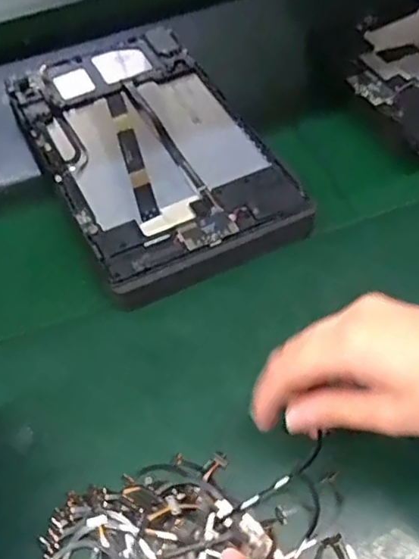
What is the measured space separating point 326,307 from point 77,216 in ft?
0.61

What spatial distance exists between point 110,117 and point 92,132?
0.074ft

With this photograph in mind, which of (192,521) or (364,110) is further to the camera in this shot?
(364,110)

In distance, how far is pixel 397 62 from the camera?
51.9 centimetres

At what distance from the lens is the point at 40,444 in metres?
0.34

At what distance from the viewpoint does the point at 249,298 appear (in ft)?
1.33

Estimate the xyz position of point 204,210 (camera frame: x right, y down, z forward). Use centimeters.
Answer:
(-0.5, -4.3, 42.2)

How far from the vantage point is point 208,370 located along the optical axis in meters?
0.37

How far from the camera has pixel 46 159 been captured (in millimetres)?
465

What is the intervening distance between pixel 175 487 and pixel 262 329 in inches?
4.84

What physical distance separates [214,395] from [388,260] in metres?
0.16

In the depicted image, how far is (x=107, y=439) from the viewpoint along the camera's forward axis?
34.4cm

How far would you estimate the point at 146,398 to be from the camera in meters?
0.36

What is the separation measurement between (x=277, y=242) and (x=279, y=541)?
0.21 m

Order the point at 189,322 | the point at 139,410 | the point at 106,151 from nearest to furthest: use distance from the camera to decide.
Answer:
the point at 139,410 → the point at 189,322 → the point at 106,151

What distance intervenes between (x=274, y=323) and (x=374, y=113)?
0.654ft

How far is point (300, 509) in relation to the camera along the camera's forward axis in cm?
31.9

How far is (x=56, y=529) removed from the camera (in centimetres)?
30.8

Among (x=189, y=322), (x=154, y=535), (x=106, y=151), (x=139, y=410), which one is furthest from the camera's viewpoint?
(x=106, y=151)

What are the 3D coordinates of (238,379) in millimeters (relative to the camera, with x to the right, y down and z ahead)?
(18, 67, 368)

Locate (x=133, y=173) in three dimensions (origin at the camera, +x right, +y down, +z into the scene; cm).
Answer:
(-5.7, -7.3, 45.0)

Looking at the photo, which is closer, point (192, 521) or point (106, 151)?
point (192, 521)
